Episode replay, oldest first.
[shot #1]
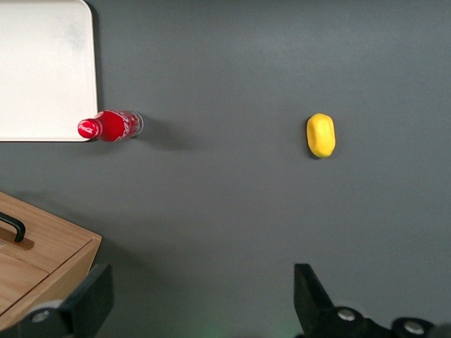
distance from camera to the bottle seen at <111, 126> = 43.7 cm
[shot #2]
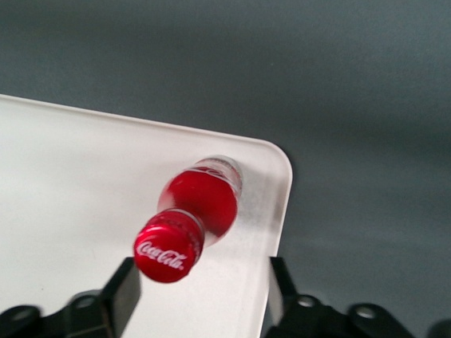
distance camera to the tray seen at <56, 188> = 32.8 cm
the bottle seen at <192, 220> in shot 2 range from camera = 14.1 cm
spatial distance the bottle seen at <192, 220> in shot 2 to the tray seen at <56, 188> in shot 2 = 25.1 cm
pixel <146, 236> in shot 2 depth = 13.4 cm
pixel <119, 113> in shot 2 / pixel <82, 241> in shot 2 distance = 14.5 cm
